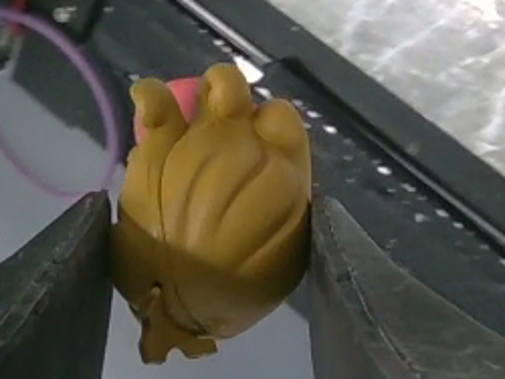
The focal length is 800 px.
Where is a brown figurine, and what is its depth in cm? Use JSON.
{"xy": [215, 204], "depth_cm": 13.0}
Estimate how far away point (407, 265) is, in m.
0.450
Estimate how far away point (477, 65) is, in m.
0.403
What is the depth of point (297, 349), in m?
0.502
